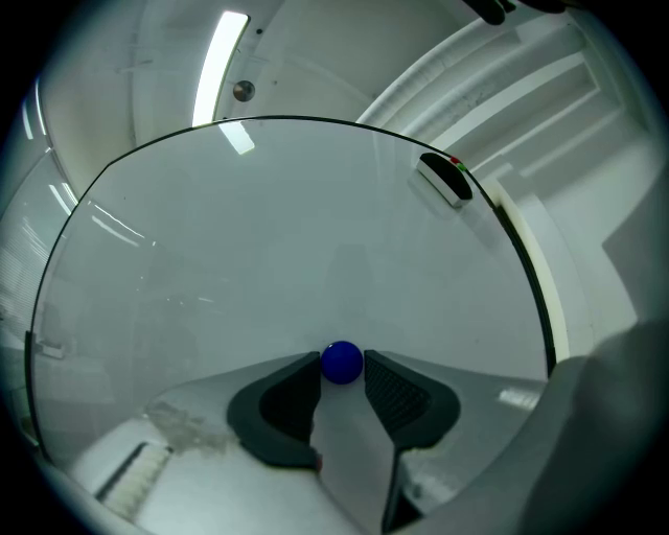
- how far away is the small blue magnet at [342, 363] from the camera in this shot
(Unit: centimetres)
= 10.0
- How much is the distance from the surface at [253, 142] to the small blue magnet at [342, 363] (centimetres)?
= 33.7
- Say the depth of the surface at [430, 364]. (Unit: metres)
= 0.123
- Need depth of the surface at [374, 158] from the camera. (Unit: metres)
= 0.238
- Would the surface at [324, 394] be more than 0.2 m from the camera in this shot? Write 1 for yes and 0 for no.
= 0
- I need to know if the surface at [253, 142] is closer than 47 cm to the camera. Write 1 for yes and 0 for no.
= 1
